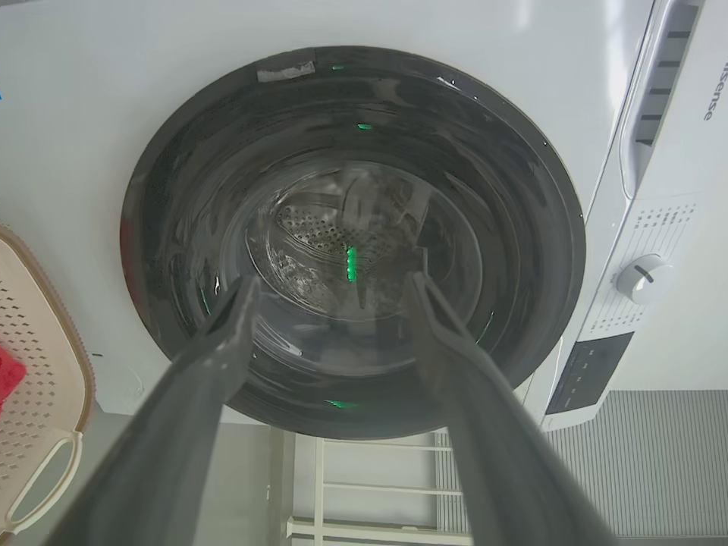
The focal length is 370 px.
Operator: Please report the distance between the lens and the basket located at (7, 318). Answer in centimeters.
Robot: 40.9 centimeters
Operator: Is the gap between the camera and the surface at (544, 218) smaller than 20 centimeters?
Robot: no
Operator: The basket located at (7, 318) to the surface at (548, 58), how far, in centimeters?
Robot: 63.9 centimeters
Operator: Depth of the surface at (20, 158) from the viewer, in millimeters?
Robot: 373 millimeters
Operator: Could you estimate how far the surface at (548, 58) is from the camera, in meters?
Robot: 0.312 meters
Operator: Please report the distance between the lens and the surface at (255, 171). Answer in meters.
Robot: 0.357 meters
